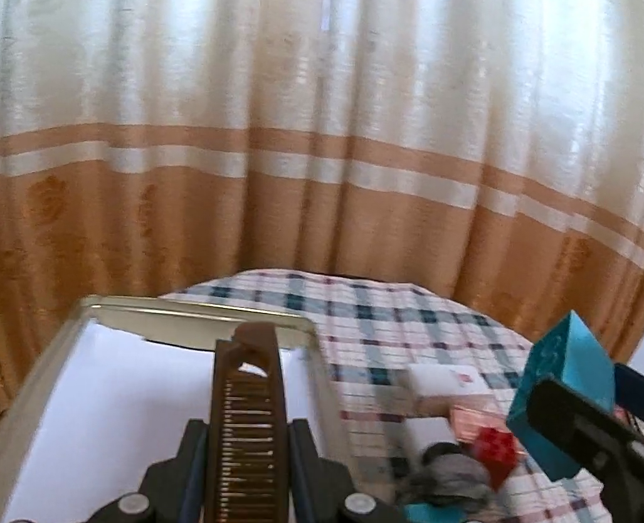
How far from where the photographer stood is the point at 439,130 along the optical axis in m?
0.480

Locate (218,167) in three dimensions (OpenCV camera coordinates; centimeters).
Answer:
(-13.2, -12.8, 48.8)

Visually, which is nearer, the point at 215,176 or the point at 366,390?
the point at 366,390

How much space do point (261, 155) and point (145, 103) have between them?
0.557 ft

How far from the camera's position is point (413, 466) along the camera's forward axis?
0.783 ft

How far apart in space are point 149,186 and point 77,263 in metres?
0.222

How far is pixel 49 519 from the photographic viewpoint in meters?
0.131

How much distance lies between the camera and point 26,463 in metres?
0.154

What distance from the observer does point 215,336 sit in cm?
30.9

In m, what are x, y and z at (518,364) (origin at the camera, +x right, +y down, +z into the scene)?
(0.233, 0.105, 0.393)

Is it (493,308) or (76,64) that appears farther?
(493,308)

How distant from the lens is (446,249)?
1.711 ft

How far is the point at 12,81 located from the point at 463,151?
0.619 m

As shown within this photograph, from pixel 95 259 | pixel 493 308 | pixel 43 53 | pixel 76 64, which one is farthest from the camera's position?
pixel 493 308

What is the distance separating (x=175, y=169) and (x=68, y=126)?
19.3 centimetres

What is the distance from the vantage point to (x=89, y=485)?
16.2cm

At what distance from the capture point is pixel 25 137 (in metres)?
0.417
